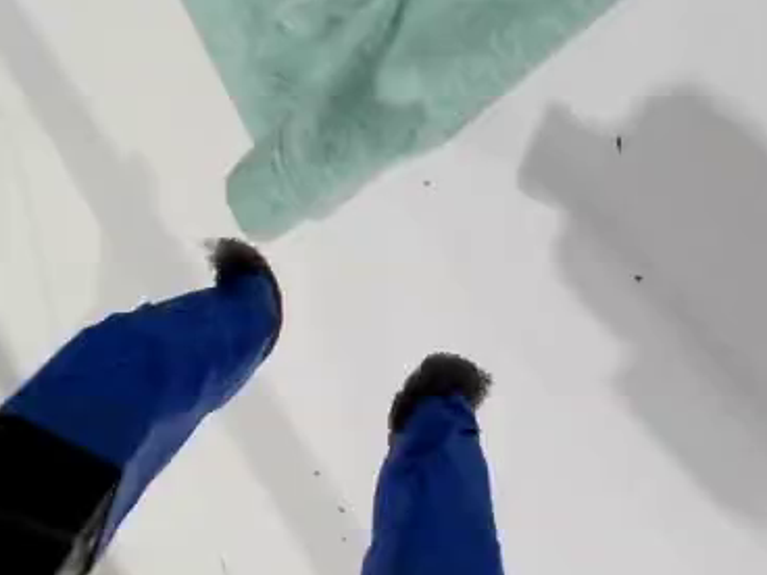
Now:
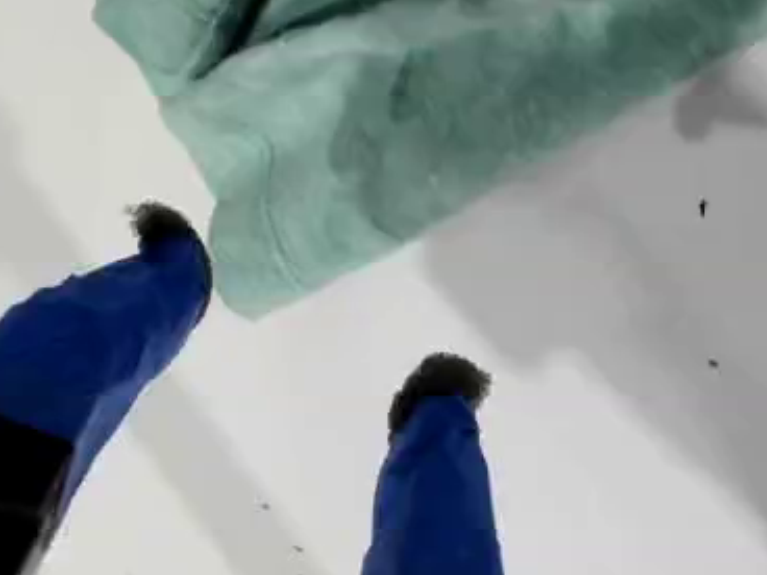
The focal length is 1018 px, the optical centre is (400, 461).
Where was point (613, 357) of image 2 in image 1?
[570, 277]
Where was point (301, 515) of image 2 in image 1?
[347, 478]
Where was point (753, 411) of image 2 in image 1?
[678, 309]
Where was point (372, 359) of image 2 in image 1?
[395, 314]
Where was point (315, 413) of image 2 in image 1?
[355, 374]
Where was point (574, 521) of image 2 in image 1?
[551, 443]
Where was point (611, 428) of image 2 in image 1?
[574, 345]
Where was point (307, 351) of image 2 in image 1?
[348, 316]
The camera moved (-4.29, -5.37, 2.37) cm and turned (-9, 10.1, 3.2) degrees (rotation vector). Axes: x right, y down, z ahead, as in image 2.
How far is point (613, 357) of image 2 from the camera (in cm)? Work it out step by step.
Same point in image 1: (570, 277)
Lens distortion: small
With the camera's turn undone = (570, 277) rotated by (9, -10.1, -3.2) degrees = (377, 104)
Parallax in y = 104 - 357 = -253 px
Pixels from centre = 104 - 461 = -357 px
Depth = (focal length * move down - pixels from centre * move ahead) / parallax = (1018 * (-5.37) - (-357) * 2.37) / (-253) = (-5466.66 - (-846.09)) / (-253) = -4620.57 / (-253) = 18.3 cm
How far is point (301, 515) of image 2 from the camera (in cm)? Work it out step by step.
Same point in image 1: (347, 478)
Lens distortion: small
With the camera's turn undone = (347, 478) rotated by (9, -10.1, -3.2) degrees = (158, 323)
Parallax in y = 323 - 515 = -192 px
Pixels from centre = 323 - 461 = -138 px
Depth = (focal length * move down - pixels from centre * move ahead) / parallax = (1018 * (-5.37) - (-138) * 2.37) / (-192) = (-5466.66 - (-327.06)) / (-192) = -5139.6 / (-192) = 26.8 cm
